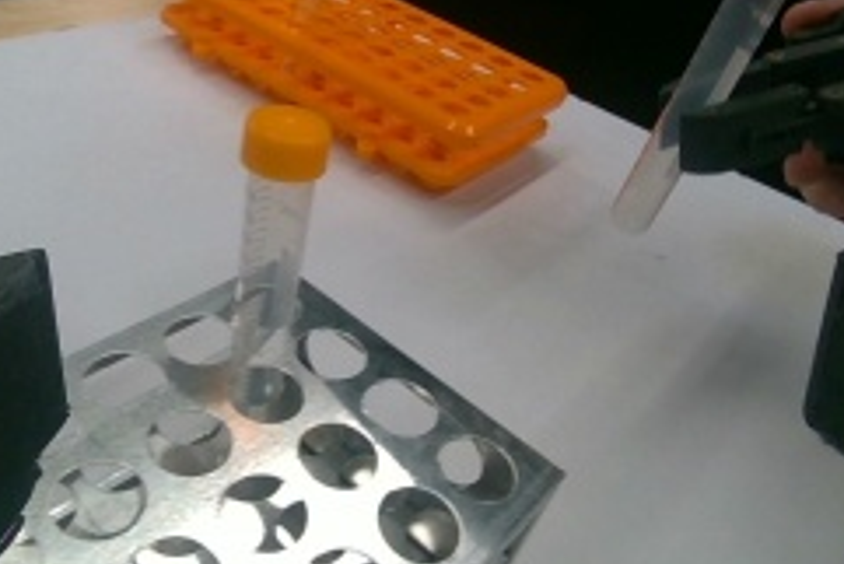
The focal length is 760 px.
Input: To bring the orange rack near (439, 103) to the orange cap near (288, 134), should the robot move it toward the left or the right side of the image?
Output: left
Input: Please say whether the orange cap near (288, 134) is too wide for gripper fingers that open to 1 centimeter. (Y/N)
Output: Y
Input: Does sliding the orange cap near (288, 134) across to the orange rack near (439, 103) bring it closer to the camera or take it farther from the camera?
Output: farther
